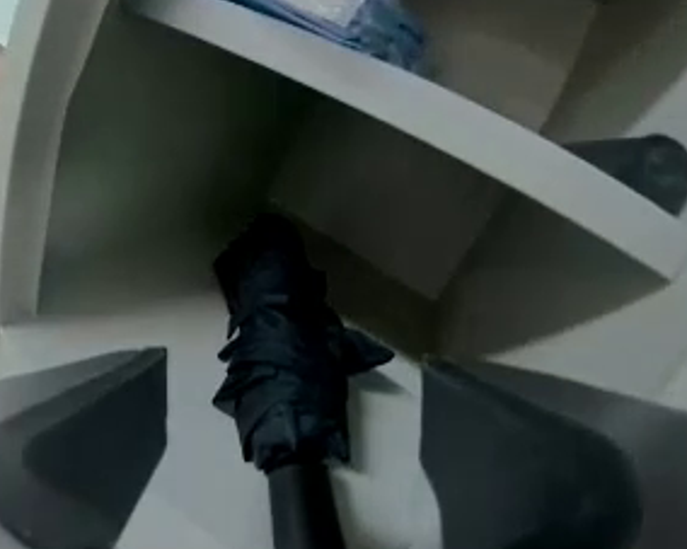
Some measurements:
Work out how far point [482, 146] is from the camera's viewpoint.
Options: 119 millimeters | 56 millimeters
119 millimeters

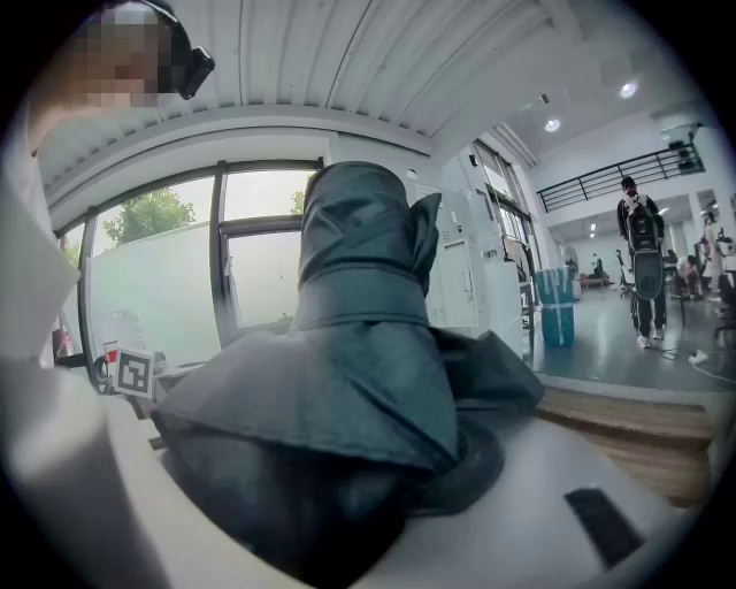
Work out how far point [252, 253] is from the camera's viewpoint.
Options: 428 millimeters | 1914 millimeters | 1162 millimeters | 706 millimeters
1162 millimeters

